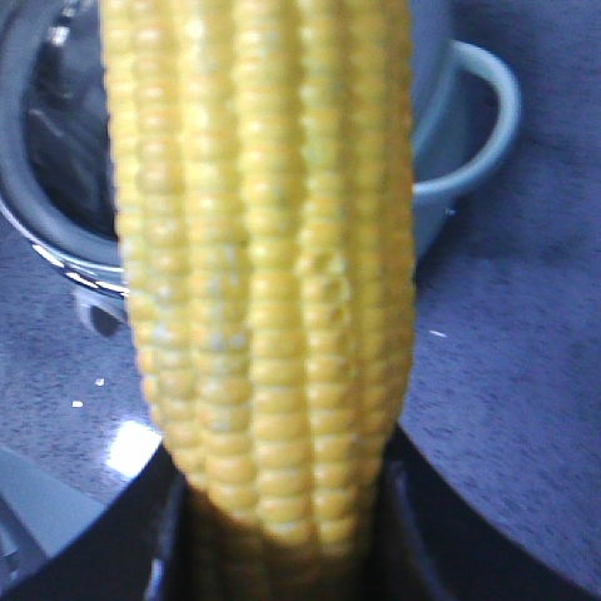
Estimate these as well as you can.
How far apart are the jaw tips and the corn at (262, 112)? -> 7.0cm
